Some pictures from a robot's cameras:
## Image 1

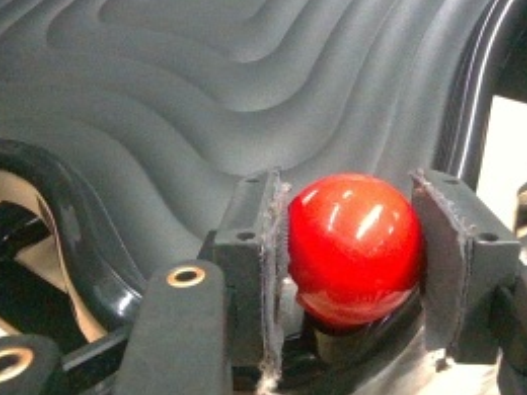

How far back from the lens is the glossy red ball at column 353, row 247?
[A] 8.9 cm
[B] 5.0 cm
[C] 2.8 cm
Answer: A
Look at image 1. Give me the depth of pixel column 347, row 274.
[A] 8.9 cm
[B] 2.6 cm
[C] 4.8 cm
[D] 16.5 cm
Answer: A
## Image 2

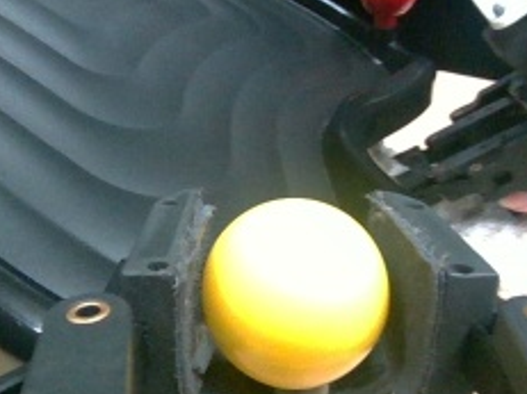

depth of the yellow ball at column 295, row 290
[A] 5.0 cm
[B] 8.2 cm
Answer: B
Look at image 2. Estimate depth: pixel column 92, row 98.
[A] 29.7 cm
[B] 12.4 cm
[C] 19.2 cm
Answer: C
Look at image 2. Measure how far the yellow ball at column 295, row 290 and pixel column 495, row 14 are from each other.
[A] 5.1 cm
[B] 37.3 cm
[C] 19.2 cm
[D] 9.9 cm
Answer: C
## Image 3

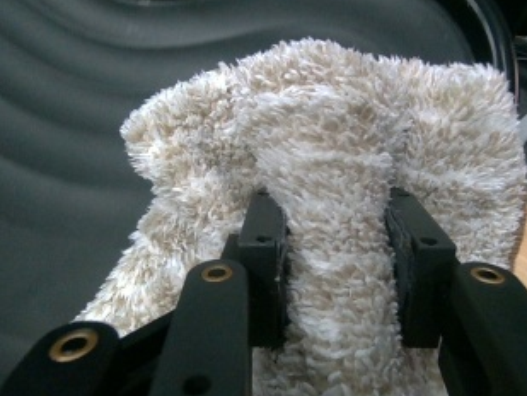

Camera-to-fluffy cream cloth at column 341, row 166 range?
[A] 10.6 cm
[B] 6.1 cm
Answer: A
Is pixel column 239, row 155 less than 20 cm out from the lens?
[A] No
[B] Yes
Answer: B
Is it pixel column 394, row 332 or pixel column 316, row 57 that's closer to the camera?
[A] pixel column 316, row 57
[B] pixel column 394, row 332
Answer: B
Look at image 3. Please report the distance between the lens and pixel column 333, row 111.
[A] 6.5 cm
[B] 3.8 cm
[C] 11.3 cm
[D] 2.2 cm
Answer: C
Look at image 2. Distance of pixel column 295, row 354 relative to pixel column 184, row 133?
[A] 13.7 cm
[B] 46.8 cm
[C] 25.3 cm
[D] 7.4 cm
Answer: A
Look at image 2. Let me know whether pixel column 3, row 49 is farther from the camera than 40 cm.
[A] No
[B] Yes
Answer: A
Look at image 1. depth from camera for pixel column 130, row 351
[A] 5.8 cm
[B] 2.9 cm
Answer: A
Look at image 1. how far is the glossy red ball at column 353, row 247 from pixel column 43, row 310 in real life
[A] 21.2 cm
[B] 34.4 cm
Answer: A
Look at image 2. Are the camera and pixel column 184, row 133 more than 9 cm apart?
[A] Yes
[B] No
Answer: A
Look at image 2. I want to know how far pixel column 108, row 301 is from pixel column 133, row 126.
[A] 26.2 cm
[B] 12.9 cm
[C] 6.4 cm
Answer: B
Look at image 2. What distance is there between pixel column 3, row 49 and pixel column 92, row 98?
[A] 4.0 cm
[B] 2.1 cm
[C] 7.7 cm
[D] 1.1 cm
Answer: A
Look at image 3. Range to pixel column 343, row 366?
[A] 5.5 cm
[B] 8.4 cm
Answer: B
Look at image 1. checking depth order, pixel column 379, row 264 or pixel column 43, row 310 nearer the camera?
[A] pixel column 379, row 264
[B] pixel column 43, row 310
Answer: A
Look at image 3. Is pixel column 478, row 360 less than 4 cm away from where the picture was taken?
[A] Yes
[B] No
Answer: B
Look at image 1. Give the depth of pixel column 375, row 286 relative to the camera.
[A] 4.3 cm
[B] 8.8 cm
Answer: B
